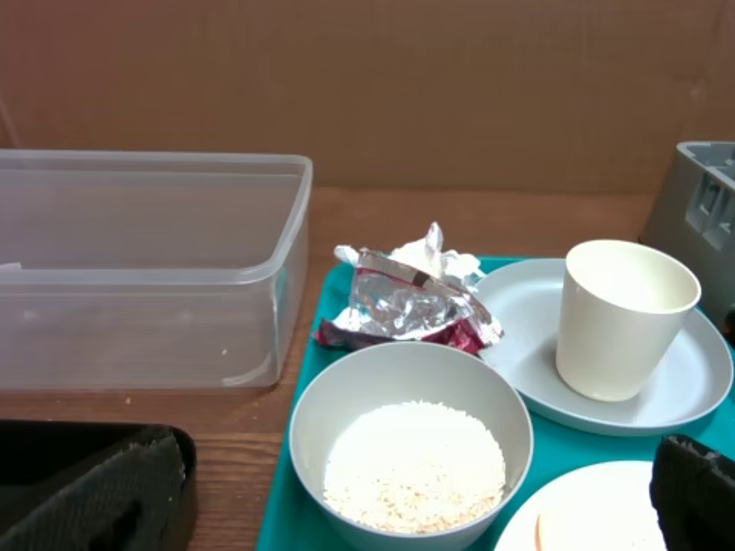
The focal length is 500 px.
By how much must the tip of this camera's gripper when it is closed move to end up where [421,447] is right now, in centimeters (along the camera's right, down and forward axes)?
(2.2, 6.3, 18.3)

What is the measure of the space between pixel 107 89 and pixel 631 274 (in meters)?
0.58

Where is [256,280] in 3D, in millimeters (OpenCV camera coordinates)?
(-59, 3, 275)

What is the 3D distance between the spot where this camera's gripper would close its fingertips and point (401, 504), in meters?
0.18

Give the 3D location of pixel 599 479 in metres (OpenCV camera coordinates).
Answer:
(0.121, 0.107, 0.247)

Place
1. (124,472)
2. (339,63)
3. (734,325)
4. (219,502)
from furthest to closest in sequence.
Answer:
1. (339,63)
2. (734,325)
3. (219,502)
4. (124,472)

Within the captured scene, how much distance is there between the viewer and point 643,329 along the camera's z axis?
25.9cm

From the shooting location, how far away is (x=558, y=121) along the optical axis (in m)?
0.56

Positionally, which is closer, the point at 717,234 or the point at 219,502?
the point at 219,502

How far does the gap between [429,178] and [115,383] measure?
0.41 meters

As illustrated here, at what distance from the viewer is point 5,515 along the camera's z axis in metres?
0.07

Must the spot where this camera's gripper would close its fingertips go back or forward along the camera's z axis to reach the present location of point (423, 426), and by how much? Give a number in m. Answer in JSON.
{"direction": "forward", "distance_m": 0.194}

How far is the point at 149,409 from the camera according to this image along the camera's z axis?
327mm

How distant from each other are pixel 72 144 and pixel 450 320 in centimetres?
54.8

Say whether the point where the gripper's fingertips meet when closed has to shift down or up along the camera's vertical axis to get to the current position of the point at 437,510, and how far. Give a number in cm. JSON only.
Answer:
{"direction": "down", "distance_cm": 8.3}

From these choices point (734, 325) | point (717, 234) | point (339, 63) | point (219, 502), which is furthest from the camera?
point (339, 63)

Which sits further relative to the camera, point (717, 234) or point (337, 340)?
point (717, 234)

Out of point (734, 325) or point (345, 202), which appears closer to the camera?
point (734, 325)

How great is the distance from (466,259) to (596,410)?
6.01 inches

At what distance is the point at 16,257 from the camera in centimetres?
47.5

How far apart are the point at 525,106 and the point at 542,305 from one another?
0.27 meters

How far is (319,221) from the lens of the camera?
547 millimetres

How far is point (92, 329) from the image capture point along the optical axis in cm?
30.3

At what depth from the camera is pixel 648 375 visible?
0.968ft

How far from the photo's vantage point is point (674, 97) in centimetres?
53.5

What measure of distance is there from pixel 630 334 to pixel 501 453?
0.319 ft

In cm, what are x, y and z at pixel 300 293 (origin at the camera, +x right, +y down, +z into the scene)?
(-5.3, 1.4, 41.5)
